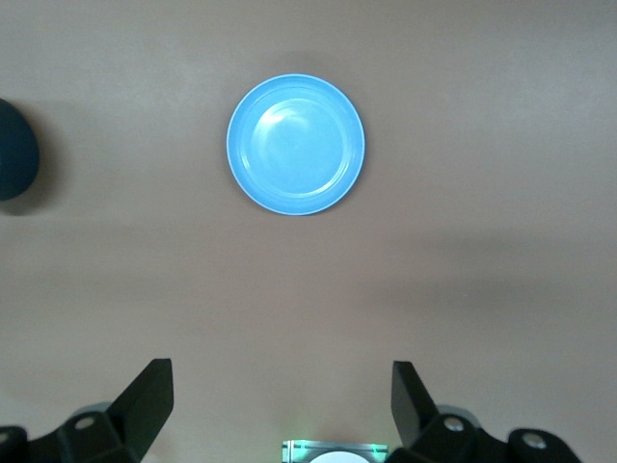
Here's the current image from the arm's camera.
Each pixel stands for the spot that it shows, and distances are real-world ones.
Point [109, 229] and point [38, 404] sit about 37 cm from each other.
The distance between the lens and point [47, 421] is 68 cm.
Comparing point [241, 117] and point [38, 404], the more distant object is point [38, 404].
